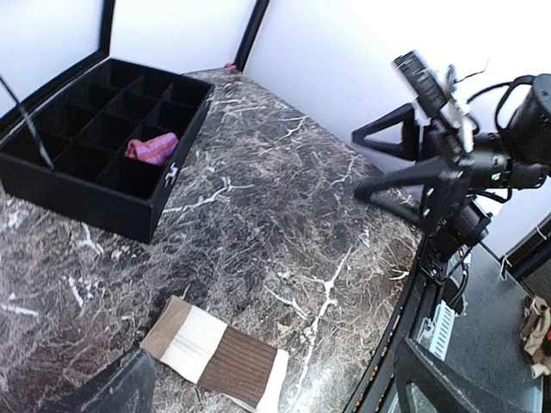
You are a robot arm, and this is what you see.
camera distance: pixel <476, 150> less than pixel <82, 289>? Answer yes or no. Yes.
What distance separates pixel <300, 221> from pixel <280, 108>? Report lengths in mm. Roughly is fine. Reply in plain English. I'd say 384 mm.
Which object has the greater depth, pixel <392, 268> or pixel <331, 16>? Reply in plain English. Pixel <331, 16> is more distant.
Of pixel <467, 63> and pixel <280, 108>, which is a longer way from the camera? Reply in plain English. It's pixel <280, 108>.
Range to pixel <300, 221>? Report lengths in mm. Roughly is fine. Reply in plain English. That's 481 mm.
